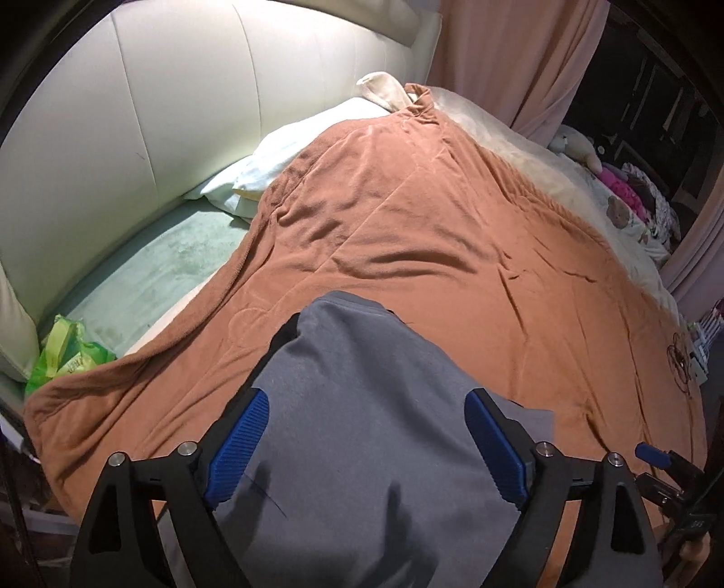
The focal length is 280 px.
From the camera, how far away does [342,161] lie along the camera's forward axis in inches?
12.32

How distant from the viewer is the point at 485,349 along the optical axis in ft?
1.032

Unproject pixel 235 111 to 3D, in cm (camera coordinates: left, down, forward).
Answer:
(20.2, -31.9, 31.8)

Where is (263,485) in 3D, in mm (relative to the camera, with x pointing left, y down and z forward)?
(62, 106, 141)

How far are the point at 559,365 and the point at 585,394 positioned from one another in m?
0.073

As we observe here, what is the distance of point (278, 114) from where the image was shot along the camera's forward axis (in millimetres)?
376

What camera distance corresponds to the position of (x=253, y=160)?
325 mm

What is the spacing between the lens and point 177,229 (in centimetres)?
32.2

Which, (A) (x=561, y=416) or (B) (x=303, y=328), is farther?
(A) (x=561, y=416)

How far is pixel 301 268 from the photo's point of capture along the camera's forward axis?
297mm

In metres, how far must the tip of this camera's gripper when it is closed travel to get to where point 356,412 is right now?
0.064

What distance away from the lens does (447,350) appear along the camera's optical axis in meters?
0.300

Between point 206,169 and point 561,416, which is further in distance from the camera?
point 206,169

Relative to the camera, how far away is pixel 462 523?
0.469 feet

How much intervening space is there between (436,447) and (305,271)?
218 mm

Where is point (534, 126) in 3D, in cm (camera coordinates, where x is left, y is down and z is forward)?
(-75.7, -83.4, 85.1)

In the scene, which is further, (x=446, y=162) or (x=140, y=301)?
(x=446, y=162)

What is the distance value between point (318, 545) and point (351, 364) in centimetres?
13.2

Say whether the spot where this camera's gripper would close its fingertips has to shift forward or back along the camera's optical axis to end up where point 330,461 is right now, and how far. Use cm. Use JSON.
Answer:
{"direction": "forward", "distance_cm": 3.0}

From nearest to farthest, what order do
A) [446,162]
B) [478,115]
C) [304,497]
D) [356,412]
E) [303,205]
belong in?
[304,497], [356,412], [303,205], [446,162], [478,115]

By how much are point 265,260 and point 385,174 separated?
19.1cm

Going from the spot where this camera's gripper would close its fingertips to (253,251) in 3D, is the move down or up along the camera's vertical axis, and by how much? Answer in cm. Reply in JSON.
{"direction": "up", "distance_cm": 10.6}

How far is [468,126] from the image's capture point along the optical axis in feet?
2.091

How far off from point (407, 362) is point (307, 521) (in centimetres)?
13.9

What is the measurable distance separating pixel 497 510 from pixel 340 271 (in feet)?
0.905

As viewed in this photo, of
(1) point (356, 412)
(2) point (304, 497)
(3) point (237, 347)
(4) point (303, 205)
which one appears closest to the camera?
(2) point (304, 497)

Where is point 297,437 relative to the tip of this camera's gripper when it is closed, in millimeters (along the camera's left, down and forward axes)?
(42, 44, 33)
